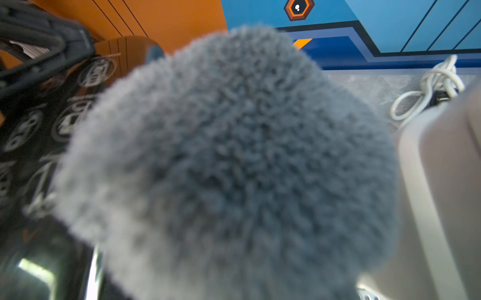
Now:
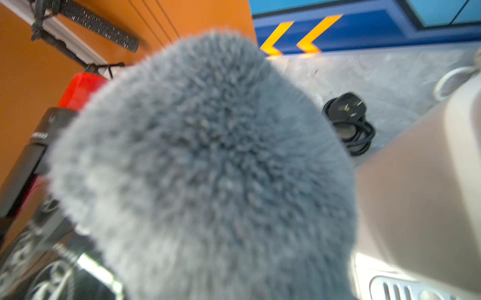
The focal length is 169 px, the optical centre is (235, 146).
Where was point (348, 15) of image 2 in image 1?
[317, 39]
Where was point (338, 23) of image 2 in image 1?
[309, 45]
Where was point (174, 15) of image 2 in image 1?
[148, 24]
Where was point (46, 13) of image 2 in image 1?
out of view
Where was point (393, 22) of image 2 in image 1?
[355, 47]
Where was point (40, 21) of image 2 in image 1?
out of view
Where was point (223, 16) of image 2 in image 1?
[200, 29]
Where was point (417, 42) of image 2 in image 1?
[375, 66]
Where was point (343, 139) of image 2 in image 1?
hidden
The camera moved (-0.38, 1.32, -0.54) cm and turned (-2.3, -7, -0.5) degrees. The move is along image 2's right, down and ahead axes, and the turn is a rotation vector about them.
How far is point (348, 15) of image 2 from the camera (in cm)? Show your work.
In image 1: (317, 39)
Lens distortion: small, but non-square pixels can throw off triangulation
Depth by eye ~ 30.5 cm
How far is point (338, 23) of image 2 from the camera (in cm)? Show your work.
In image 1: (309, 45)
Lens distortion: small, but non-square pixels can throw off triangulation
Depth by eye ~ 32.1 cm
